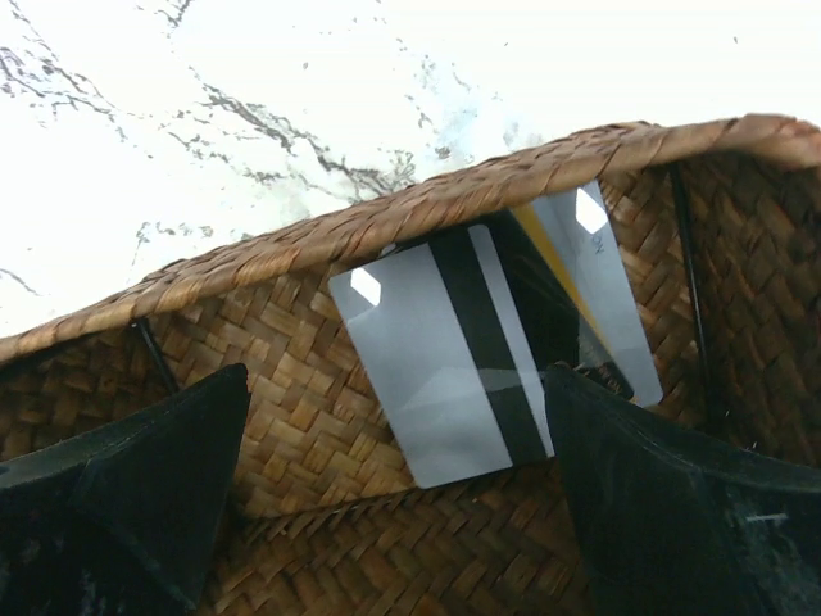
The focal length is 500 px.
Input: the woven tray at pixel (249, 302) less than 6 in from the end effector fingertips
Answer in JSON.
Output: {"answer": true}
